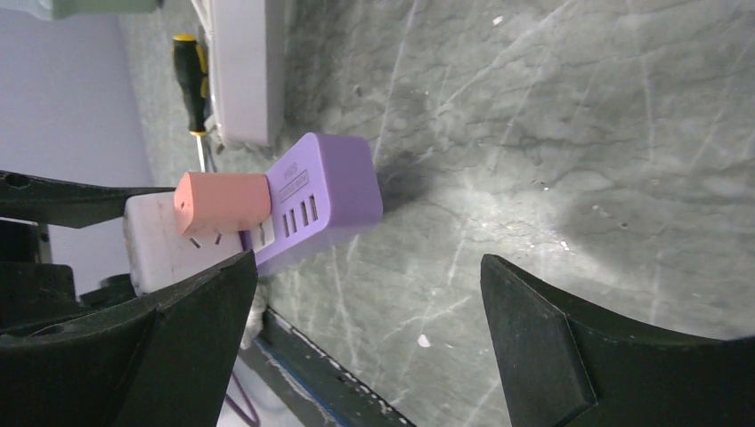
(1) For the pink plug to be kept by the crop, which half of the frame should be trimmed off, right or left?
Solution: Right
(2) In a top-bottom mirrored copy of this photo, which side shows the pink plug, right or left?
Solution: Left
